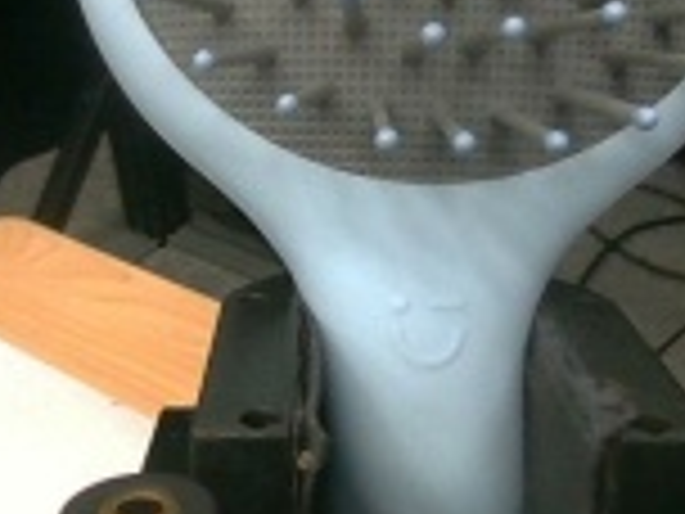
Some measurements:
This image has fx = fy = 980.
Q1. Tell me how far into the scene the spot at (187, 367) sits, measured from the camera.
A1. Roughly 46.3 cm.

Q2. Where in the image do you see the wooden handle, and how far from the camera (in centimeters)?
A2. I can't spot any wooden handle.

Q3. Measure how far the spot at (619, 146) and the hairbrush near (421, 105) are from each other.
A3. ~1.8 cm

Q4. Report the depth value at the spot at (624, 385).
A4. Close to 8.0 cm.

